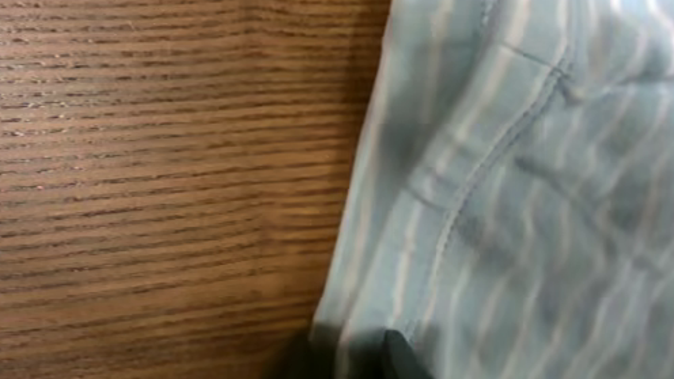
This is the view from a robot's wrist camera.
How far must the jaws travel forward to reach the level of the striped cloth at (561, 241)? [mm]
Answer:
25
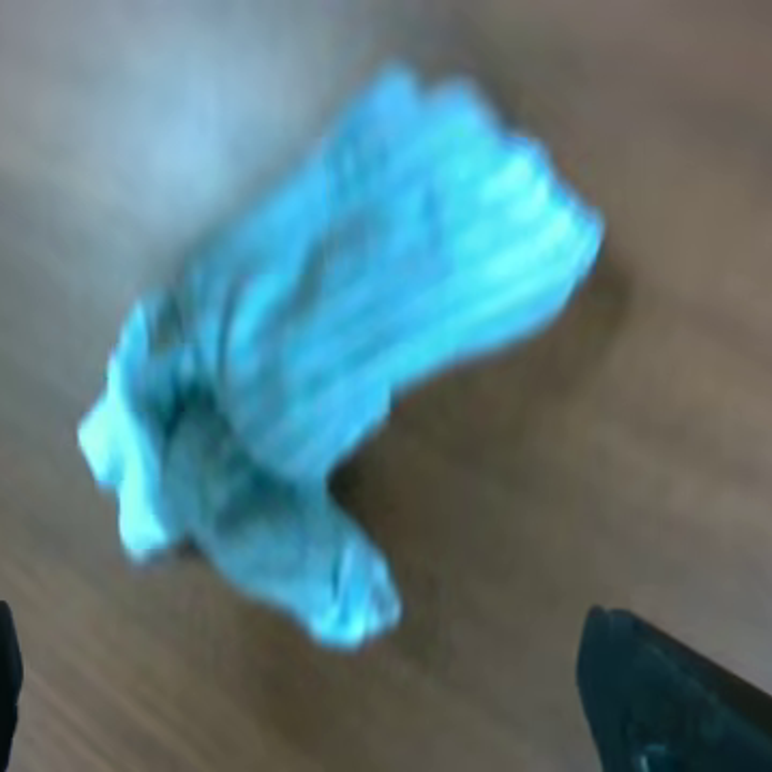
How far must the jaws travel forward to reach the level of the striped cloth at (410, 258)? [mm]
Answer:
120
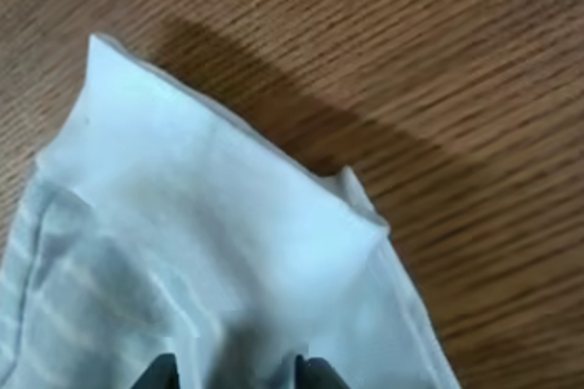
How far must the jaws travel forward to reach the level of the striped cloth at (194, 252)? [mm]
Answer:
35
